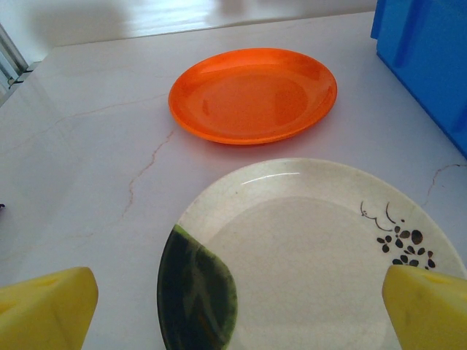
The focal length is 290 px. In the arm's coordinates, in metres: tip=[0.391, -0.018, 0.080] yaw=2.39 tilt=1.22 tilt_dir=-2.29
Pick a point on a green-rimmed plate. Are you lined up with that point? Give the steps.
Green-rimmed plate: pixel (276, 260)
Where the gripper would land if lowered straight down: (248, 334)
Gap right in the image ≈ 0.017 m
Gap up in the image ≈ 0.038 m
Image right, in the arm's axes = (cos(yaw), sin(yaw)) = (cos(2.39), sin(2.39)) = (-0.731, 0.683)
Image up, in the arm's axes = (-sin(yaw), cos(yaw)) = (-0.683, -0.731)
Move = gap right * image right + gap up * image up = 0.017 * (-0.731, 0.683) + 0.038 * (-0.683, -0.731) = (-0.038, -0.016) m
Target = tip + move = (0.391, -0.018) + (-0.038, -0.016) = (0.353, -0.034) m
Distance to move = sqrt((-0.038)^2 + (-0.016)^2) = 0.041 m
Lined up (within 0.02 m)? 0.041 >= 0.02, so no
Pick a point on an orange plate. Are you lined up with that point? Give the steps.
Orange plate: pixel (249, 96)
Where the gripper would land if lowered straight down: (248, 334)
Gap right in the image ≈ 0.006 m
Gap up in the image ≈ 0.206 m
Image right, in the arm's axes = (cos(yaw), sin(yaw)) = (cos(2.39), sin(2.39)) = (-0.731, 0.683)
Image up, in the arm's axes = (-sin(yaw), cos(yaw)) = (-0.683, -0.731)
Move = gap right * image right + gap up * image up = 0.006 * (-0.731, 0.683) + 0.206 * (-0.683, -0.731) = (-0.145, -0.146) m
Target = tip + move = (0.391, -0.018) + (-0.145, -0.146) = (0.246, -0.164) m
Distance to move = sqrt((-0.145)^2 + (-0.146)^2) = 0.206 m
Lined up (within 0.02 m)? 0.206 >= 0.02, so no
